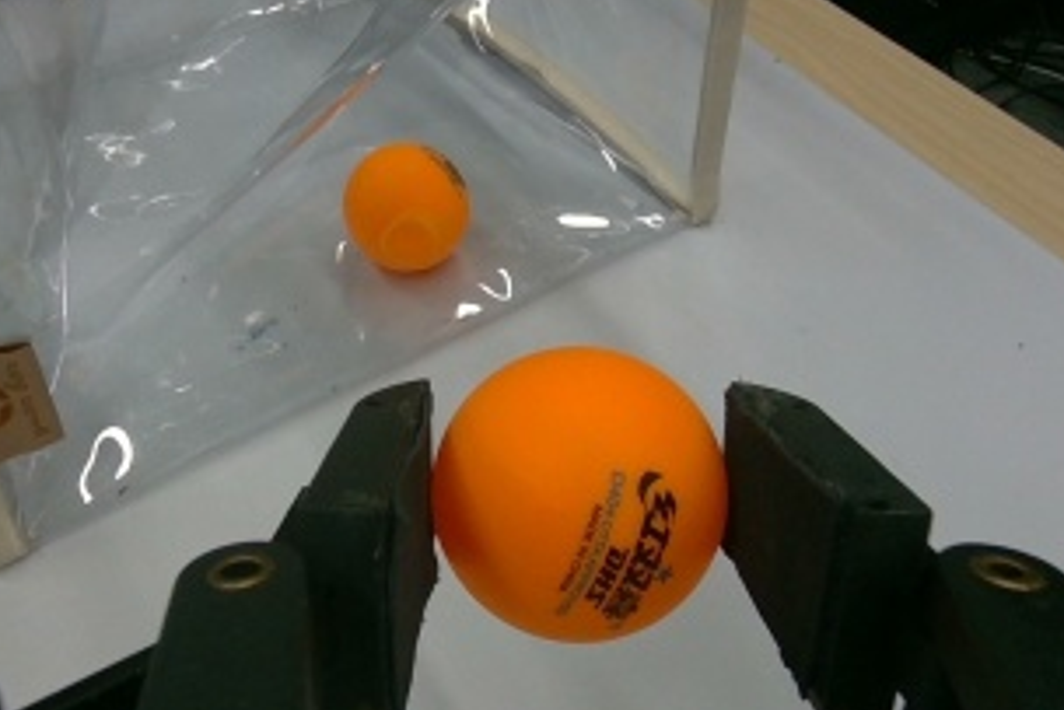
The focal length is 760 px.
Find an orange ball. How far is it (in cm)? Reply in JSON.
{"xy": [582, 491], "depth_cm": 8.0}
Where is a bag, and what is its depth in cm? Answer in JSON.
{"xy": [215, 190], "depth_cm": 27.5}
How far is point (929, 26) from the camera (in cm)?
141.0
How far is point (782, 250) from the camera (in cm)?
27.2
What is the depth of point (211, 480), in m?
0.21
